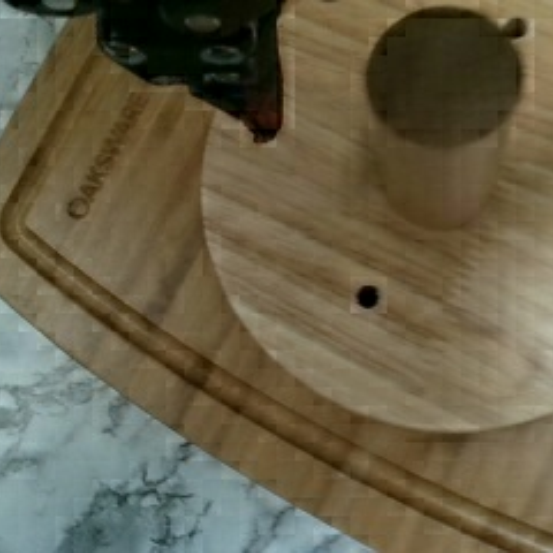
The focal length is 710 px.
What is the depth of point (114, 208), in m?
0.244
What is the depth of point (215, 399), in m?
0.226
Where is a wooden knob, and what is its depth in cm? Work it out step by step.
Location: (445, 65)
Edge pixels: (376, 117), (508, 117)
Span in pixels = 508 - 376 = 132 px
Physical span: about 2.5 cm
Depth = focal length * physical span / span in pixels = 710 * 2.5 / 132 = 13.4 cm
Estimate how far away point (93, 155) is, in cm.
24.9
